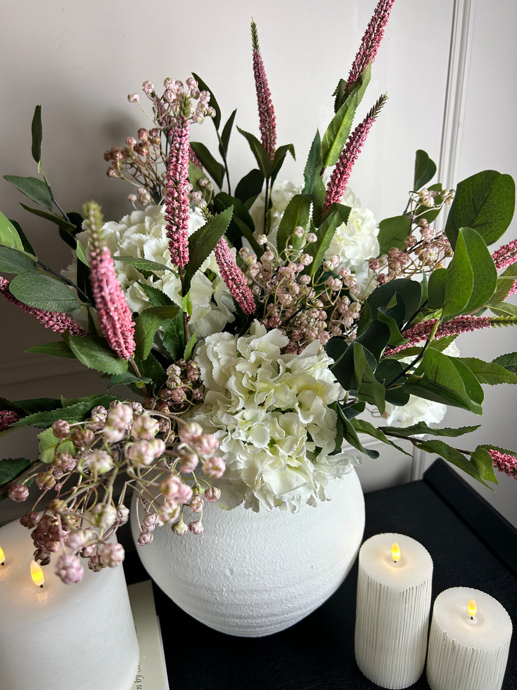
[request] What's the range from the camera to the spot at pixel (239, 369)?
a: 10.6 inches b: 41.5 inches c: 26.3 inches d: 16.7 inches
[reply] c
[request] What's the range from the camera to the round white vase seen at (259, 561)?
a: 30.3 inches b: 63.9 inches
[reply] a
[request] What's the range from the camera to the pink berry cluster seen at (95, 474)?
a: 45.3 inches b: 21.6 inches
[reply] b
